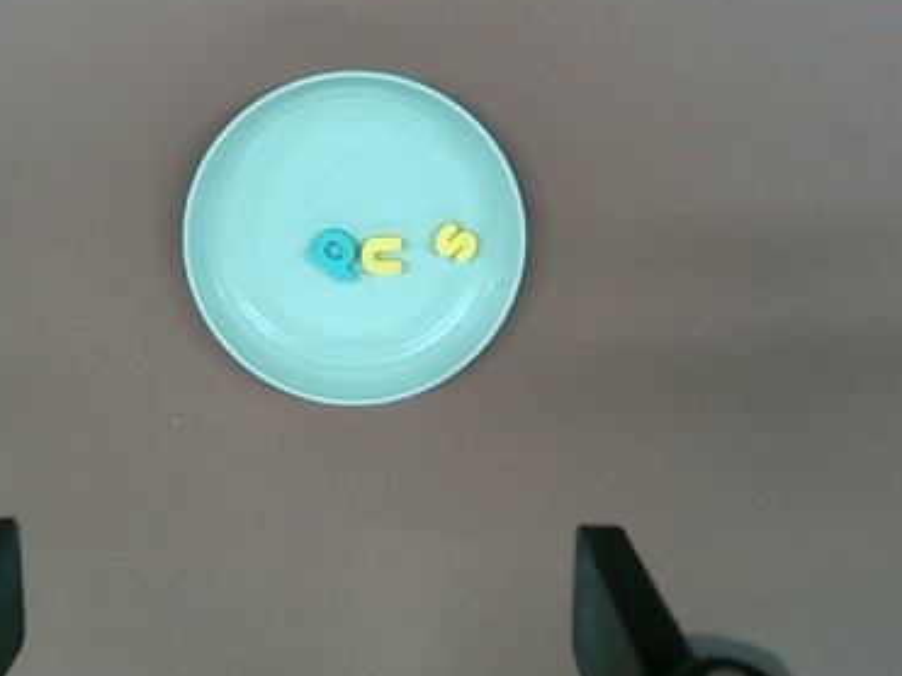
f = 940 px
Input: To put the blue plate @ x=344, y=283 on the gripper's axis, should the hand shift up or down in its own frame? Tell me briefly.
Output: It's down in the gripper's frame.
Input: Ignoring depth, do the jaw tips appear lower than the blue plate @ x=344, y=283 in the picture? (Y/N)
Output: Y.
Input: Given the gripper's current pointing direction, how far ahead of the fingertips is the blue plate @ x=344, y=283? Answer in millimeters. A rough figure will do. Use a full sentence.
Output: In the pointing direction, the distance still to close between the jaws and the blue plate @ x=344, y=283 is 405mm.
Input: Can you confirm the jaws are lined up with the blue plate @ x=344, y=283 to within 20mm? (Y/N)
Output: N
